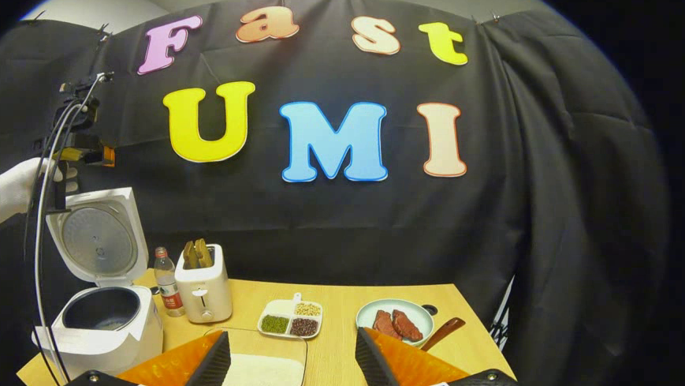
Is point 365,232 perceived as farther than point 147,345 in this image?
Yes

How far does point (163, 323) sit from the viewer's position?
45.1 cm

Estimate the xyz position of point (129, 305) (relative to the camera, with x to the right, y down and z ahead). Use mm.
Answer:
(-445, 261, 345)

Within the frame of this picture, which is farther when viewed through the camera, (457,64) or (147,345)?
(457,64)

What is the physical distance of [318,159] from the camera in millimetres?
818

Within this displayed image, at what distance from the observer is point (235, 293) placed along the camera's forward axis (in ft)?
2.170

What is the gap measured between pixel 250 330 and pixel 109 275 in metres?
0.383

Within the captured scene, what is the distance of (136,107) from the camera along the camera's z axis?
0.693 m

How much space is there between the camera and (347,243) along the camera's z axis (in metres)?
0.845

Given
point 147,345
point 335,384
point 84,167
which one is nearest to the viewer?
point 147,345

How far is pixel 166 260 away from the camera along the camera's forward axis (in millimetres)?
491

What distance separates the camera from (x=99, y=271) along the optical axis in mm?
355

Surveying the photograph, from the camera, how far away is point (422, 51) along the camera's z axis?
850 millimetres

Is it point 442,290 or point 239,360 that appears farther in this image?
point 442,290

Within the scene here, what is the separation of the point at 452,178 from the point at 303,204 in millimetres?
541

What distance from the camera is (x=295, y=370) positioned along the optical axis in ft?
1.249

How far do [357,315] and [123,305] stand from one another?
574mm

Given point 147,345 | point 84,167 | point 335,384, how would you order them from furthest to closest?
1. point 84,167
2. point 335,384
3. point 147,345

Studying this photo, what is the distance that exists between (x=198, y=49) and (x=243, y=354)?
115.1cm

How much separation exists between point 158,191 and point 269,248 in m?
0.477

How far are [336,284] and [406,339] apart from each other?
1.317ft

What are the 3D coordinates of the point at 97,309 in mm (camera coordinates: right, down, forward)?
(-539, 277, 304)

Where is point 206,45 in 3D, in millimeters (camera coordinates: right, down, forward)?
(-472, -690, 729)
